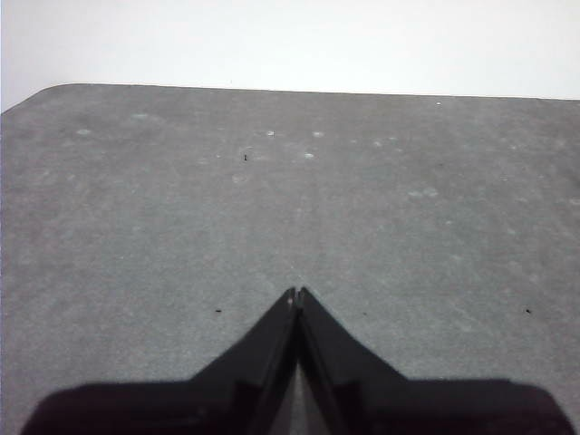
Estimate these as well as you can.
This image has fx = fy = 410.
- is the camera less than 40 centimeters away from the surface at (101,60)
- Nope
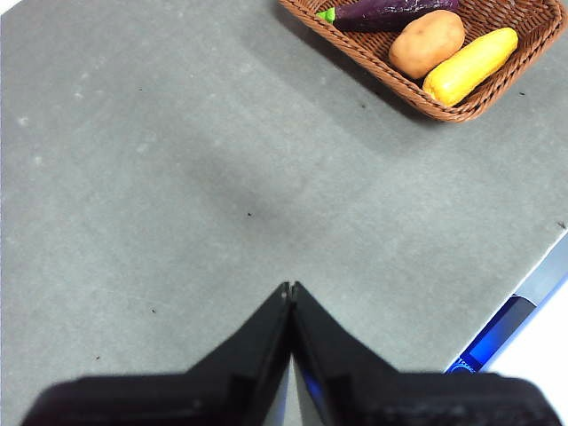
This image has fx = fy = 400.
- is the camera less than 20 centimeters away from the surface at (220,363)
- Yep
